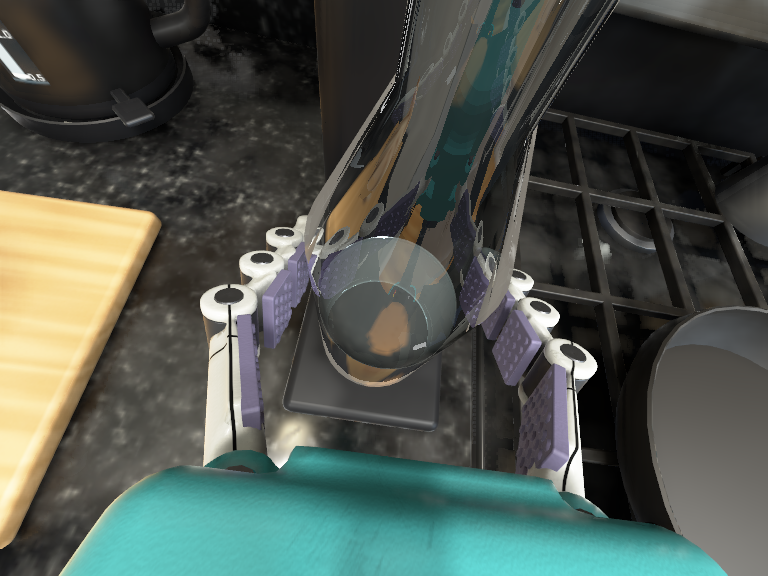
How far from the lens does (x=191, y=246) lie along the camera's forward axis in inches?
10.90

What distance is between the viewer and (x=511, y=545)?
1.46 inches

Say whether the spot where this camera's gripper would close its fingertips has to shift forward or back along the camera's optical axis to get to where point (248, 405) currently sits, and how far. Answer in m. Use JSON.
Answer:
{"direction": "back", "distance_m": 0.087}

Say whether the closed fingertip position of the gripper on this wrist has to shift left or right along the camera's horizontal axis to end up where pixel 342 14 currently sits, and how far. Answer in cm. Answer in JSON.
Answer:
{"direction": "left", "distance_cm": 2.2}

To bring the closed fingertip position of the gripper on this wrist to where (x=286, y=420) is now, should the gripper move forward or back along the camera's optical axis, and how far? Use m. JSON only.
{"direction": "forward", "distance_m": 0.080}

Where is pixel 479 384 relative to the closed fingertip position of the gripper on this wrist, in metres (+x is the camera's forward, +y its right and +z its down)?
(0.112, 0.075, 0.095)

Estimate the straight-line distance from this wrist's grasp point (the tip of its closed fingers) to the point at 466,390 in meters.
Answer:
0.159

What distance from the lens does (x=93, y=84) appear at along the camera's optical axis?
277mm

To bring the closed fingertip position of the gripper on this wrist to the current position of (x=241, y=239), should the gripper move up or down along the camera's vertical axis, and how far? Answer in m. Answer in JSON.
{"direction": "up", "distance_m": 0.034}

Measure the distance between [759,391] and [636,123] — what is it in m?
0.355

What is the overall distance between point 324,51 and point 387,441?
243 millimetres

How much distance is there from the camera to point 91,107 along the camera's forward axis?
28.9cm

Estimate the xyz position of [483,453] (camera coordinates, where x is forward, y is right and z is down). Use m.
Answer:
(0.238, 0.078, 0.130)

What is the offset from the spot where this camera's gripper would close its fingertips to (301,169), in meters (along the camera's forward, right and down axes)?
(0.181, -0.097, -0.118)

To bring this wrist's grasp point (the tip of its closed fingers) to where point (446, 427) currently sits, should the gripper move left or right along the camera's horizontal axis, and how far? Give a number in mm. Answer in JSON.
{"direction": "right", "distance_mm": 43}

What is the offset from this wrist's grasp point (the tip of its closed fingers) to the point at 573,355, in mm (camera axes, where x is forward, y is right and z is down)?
(-56, 51, 32)

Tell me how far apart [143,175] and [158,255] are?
0.097 meters

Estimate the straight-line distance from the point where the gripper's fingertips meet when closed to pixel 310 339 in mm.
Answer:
122

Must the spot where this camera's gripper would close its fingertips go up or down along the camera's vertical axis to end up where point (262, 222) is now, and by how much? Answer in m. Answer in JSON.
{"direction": "up", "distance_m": 0.053}

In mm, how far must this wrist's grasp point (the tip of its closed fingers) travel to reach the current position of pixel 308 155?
252
